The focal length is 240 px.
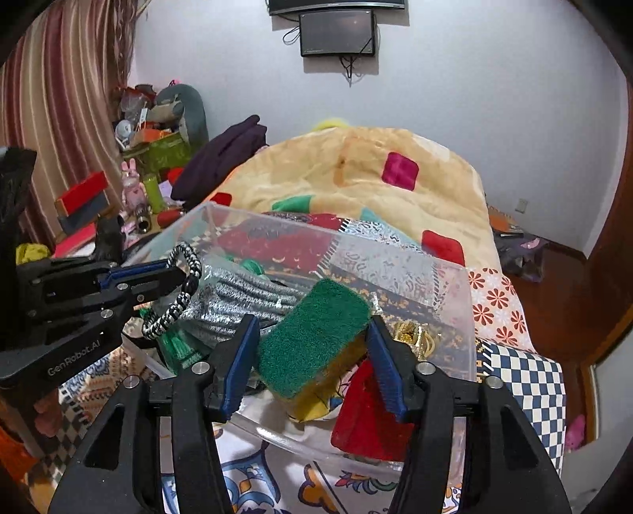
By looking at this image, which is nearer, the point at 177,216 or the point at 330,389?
the point at 330,389

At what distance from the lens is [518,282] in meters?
0.950

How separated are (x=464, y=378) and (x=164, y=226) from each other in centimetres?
94.3

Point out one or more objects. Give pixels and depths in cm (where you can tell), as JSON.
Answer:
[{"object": "green-and-yellow sponge", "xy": [312, 336], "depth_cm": 11.9}, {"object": "wall", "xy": [435, 66]}, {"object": "red cloth", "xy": [364, 414], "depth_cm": 9.3}, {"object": "clear plastic bin", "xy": [454, 300]}]

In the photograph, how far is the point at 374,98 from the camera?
108.5 centimetres

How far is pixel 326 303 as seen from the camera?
12.8 centimetres

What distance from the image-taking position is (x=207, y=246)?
0.244m

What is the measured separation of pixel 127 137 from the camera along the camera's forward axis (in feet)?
4.057

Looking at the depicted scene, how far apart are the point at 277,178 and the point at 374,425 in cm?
61.5

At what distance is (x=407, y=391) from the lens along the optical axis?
6.6 cm

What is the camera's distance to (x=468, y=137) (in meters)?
1.024

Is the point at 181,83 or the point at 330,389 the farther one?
the point at 181,83

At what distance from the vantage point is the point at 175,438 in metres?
0.043

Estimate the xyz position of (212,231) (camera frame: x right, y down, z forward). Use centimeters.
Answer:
(-10.3, -3.2, 24.5)

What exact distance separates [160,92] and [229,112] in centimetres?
67.5

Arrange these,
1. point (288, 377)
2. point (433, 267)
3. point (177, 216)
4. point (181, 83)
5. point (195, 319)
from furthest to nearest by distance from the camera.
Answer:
point (181, 83) → point (177, 216) → point (433, 267) → point (195, 319) → point (288, 377)

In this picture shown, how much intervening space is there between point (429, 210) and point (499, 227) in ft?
2.851

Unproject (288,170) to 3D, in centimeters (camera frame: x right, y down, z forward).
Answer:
(-5.4, -24.1, 61.3)
